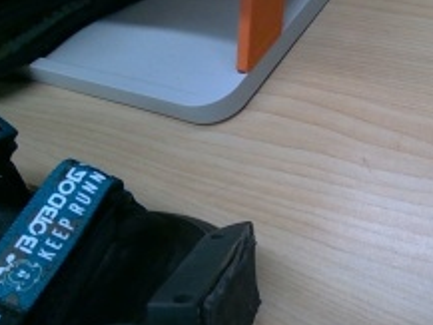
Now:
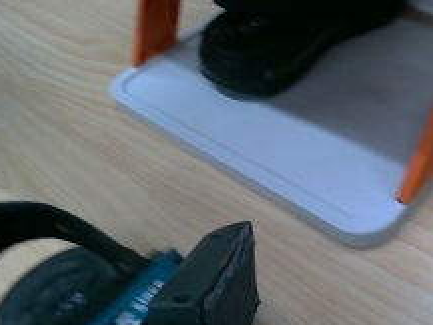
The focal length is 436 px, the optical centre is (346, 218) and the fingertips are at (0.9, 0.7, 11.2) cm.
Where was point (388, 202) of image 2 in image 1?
[230, 75]
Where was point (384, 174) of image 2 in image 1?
[226, 55]
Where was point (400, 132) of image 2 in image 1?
[228, 16]
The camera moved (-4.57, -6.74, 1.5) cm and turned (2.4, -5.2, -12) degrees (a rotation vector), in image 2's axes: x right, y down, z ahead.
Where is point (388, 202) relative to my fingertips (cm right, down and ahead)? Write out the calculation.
Same point in image 1: (230, 75)
Lens distortion: small
With the camera's turn undone = (230, 75) rotated by (-2.4, 5.2, 12) degrees = (302, 81)
Parallax in y = 81 − 202 = -121 px
Pixels from centre = 81 − 218 = -137 px
Depth = (focal length × move down − pixels from centre × move ahead) / parallax = (436 × (-6.74) − (-137) × 1.5) / (-121) = (-2938.64 − (-205.5)) / (-121) = -2733.14 / (-121) = 22.6 cm
Right of the camera = (x − centre x) × depth / focal length = (388 − 346) × 22.6 / 436 = 2.2 cm
Down from the camera = (y − centre y) × depth / focal length = (202 − 218) × 22.6 / 436 = -0.8 cm
From the fingertips = (right, down, depth) − fingertips = (2.2, -0.8, 22.6) − (0.9, 0.7, 11.2) = (1.3, -1.5, 11.4) cm
Between the fingers? no
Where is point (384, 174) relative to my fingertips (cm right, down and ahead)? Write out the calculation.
Same point in image 1: (226, 55)
Lens distortion: small
With the camera's turn undone = (226, 55) rotated by (-2.4, 5.2, 12) degrees = (302, 61)
Parallax in y = 61 − 174 = -113 px
Pixels from centre = 61 − 218 = -157 px
Depth = (focal length × move down − pixels from centre × move ahead) / parallax = (436 × (-6.74) − (-157) × 1.5) / (-113) = (-2938.64 − (-235.5)) / (-113) = -2703.14 / (-113) = 23.9 cm
Right of the camera = (x − centre x) × depth / focal length = (384 − 346) × 23.9 / 436 = 2.1 cm
Down from the camera = (y − centre y) × depth / focal length = (174 − 218) × 23.9 / 436 = -2.4 cm
From the fingertips = (right, down, depth) − fingertips = (2.1, -2.4, 23.9) − (0.9, 0.7, 11.2) = (1.2, -3.1, 12.7) cm
Between the fingers? no
